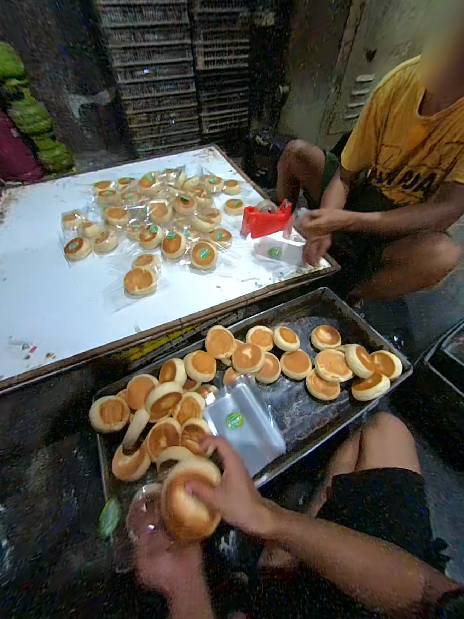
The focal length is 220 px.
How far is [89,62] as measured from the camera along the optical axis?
5.698ft

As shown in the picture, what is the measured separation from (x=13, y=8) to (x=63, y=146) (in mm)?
730

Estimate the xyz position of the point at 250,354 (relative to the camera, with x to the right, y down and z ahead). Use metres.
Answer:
(0.055, 0.137, 0.661)

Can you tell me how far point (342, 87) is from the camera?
52.32 inches

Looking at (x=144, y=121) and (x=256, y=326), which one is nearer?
(x=256, y=326)

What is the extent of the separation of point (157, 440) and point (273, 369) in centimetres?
37.0

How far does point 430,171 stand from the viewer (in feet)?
2.07

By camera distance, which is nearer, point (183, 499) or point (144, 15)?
point (183, 499)

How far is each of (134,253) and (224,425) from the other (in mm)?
695

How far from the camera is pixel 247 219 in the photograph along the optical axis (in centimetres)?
85.0

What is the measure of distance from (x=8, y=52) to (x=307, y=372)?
2.81m

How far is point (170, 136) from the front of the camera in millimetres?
2135

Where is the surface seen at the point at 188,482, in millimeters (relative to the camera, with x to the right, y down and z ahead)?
(-65, 259, 328)

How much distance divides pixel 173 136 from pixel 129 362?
2322 millimetres

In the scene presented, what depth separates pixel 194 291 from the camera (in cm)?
73.1

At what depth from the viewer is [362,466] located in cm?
48.8

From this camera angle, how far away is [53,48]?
1.62 meters

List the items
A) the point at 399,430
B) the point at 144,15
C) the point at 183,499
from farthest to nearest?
1. the point at 144,15
2. the point at 399,430
3. the point at 183,499

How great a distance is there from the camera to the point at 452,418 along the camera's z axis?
2.089 feet

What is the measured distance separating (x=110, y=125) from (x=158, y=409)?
260.1 centimetres

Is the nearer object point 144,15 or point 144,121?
point 144,15

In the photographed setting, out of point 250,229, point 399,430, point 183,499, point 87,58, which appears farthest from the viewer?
point 87,58

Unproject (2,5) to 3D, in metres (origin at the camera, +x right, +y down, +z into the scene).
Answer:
(-1.487, -1.965, 1.420)
